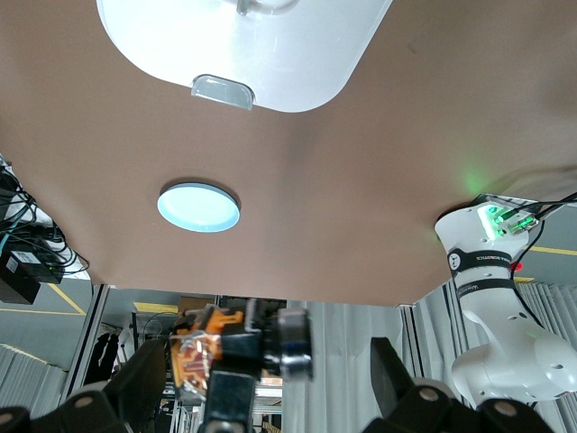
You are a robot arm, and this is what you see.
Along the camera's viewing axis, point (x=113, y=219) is 88cm out.
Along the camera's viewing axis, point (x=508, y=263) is 73cm out.
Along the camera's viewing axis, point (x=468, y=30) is 46cm out.
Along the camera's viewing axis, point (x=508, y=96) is 55cm out.
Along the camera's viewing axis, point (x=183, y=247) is 100cm out.
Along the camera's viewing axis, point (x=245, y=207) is 83cm out.
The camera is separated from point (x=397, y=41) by 48cm.
